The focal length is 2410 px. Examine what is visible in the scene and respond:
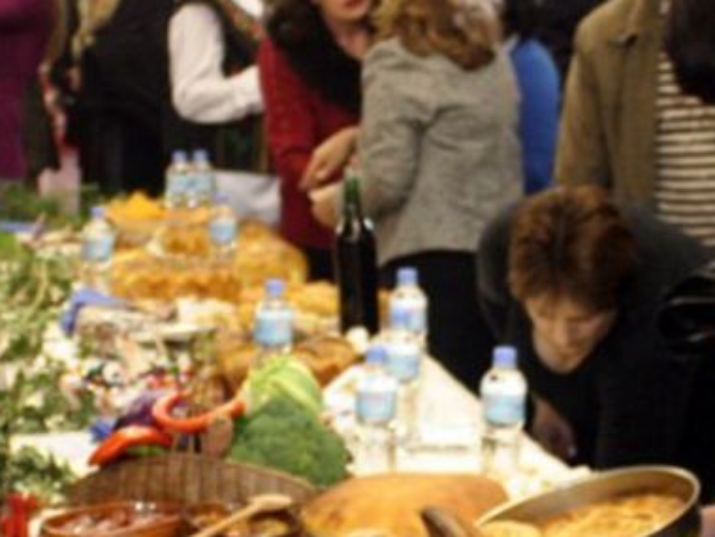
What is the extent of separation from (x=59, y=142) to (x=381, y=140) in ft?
15.7

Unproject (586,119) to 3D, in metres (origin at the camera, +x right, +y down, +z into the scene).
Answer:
(0.50, -0.33, 5.33)

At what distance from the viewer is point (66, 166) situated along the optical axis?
10.3 m

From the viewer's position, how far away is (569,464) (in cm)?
421

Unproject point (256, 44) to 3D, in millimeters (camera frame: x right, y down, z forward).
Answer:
(-298, -662, 7182)

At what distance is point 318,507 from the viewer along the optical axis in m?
3.07

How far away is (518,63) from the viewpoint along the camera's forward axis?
6.11m

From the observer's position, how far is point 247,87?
7062mm

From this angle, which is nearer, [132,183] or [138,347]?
[138,347]

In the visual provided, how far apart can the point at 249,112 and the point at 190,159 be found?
321mm

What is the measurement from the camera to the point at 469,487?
314 centimetres

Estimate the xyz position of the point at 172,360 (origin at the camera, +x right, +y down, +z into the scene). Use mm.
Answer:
(-326, 162, 4234)

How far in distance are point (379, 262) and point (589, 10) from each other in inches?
89.2

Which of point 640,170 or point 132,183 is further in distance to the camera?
point 132,183

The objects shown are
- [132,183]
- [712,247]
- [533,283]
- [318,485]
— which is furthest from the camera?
[132,183]

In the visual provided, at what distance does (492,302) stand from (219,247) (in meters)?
1.14

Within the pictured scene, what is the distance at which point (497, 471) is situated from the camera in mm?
3604

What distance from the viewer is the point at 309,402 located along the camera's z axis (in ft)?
11.7

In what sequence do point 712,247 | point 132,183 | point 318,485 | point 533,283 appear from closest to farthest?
point 318,485
point 533,283
point 712,247
point 132,183

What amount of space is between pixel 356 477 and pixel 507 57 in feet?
9.27

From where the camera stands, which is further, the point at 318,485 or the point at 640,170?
the point at 640,170

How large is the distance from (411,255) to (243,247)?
1.66 feet

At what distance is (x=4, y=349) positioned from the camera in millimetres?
4494
